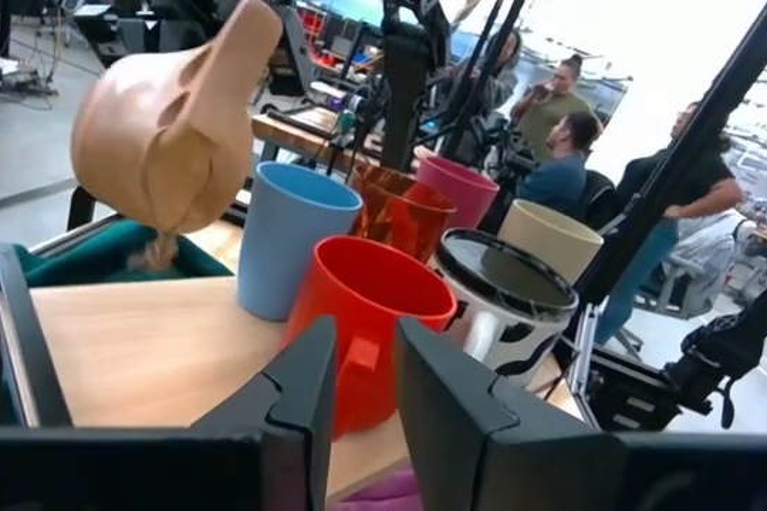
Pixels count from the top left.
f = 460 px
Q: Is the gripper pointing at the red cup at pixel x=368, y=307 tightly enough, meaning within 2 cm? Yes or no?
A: No
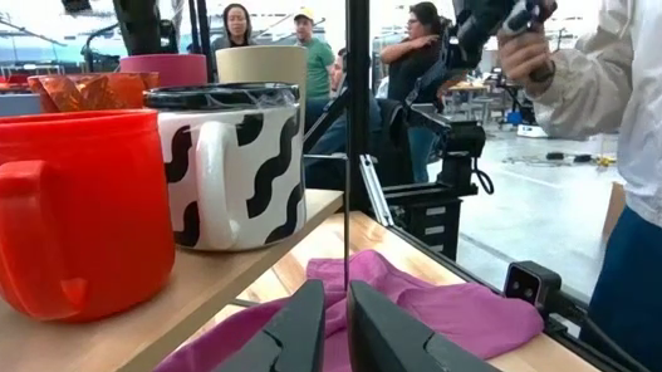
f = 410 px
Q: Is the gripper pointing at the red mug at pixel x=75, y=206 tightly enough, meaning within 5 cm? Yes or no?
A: No
